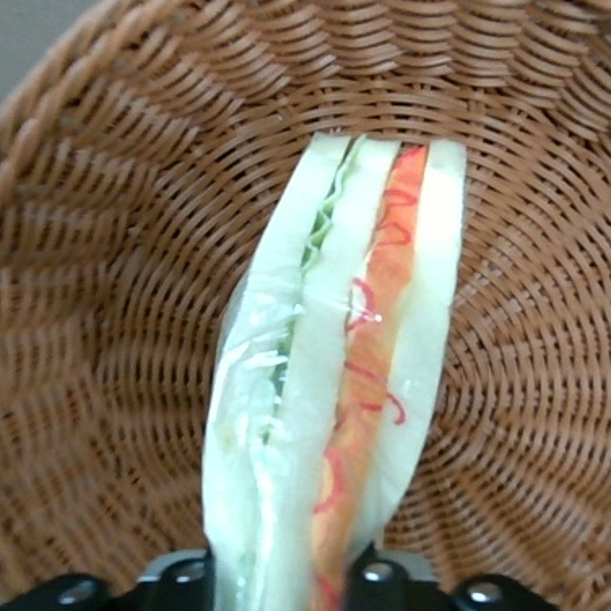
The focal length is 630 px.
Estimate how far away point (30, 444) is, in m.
0.219
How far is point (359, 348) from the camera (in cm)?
14.9
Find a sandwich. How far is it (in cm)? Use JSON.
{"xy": [329, 397], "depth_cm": 14.2}
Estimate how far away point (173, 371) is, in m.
0.236
